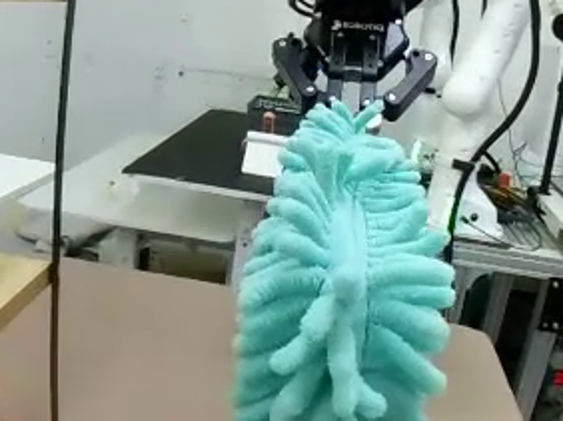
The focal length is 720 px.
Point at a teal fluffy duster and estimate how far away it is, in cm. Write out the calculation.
Pixel: (346, 290)
Edge pixels: (240, 298), (441, 318)
Size in pixels = √((441 - 240)² + (318 - 298)²) = 202 px
True size ≈ 5.8 cm
Distance = focal length · true size / size in pixels = 720 · 5.8 / 202 = 20.7 cm
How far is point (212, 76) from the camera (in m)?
3.379
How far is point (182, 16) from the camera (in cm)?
330.6
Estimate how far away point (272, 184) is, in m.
1.750
